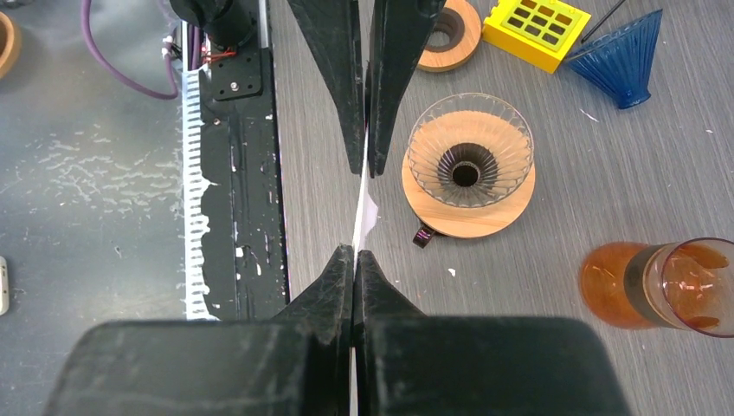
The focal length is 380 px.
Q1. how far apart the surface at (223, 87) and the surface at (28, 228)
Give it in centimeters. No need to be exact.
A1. 33

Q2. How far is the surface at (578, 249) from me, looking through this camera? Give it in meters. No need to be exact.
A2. 0.41

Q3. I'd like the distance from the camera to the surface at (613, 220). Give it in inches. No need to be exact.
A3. 16

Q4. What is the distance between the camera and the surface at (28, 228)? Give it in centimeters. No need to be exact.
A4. 51

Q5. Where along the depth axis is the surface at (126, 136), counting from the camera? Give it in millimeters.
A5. 515

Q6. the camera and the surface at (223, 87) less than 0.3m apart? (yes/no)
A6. no

